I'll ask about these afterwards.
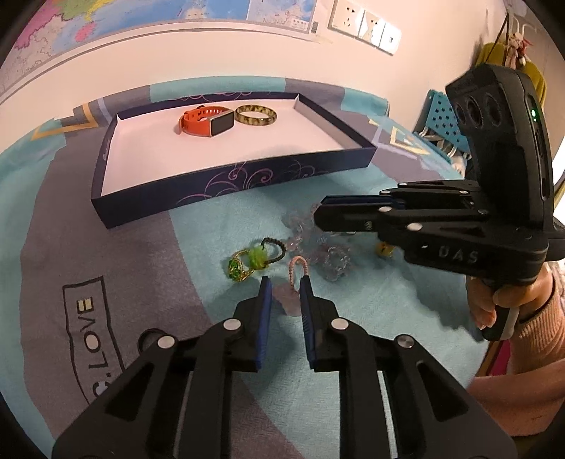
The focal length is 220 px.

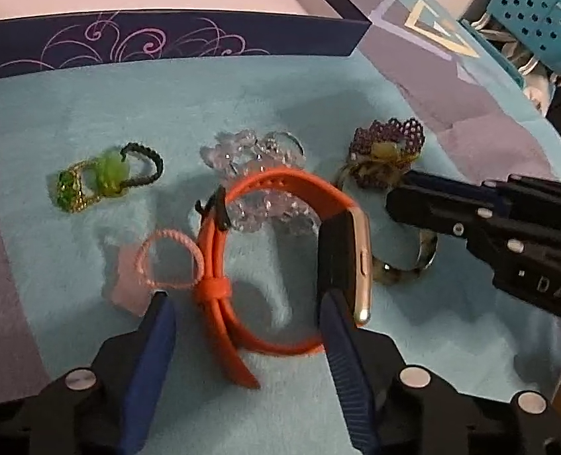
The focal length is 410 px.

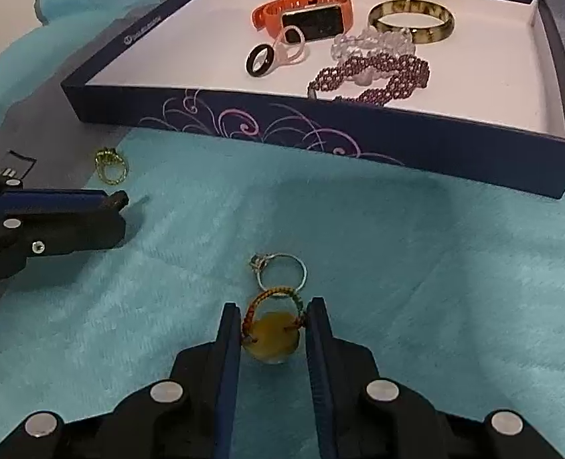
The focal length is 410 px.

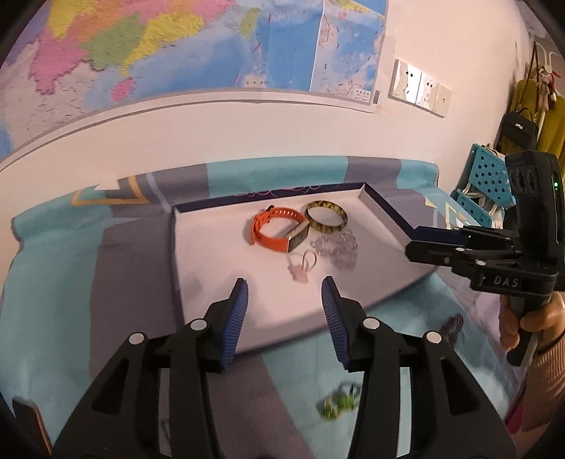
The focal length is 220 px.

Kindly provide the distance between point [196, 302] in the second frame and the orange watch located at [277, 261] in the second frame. 44 millimeters or so.
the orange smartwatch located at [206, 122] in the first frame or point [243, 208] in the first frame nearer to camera The nearer one is point [243, 208] in the first frame.
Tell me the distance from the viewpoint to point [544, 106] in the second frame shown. Maybe 800 millimeters.
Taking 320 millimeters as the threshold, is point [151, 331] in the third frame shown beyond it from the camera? No
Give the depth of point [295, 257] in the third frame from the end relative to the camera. 161 millimeters from the camera.
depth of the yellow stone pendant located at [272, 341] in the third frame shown Roughly 121 millimeters.
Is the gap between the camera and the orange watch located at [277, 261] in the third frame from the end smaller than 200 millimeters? Yes
